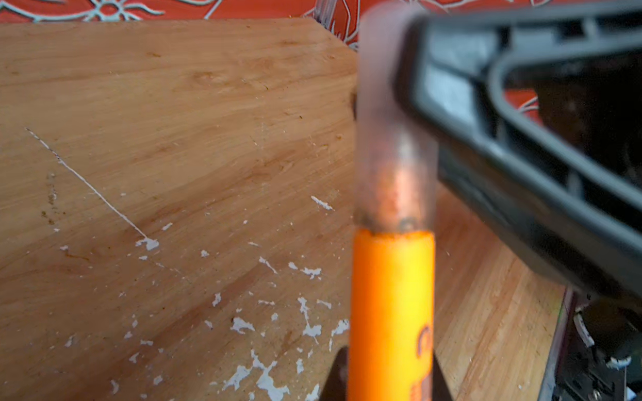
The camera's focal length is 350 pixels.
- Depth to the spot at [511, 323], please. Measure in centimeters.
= 37.7
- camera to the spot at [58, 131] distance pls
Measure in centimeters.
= 39.1
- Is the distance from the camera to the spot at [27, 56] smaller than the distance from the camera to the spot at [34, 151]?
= No.
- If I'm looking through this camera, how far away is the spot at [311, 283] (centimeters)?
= 35.0
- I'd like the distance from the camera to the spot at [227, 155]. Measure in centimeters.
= 43.3
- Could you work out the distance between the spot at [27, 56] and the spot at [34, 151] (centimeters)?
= 15.6
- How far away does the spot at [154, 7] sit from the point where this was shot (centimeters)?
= 60.5
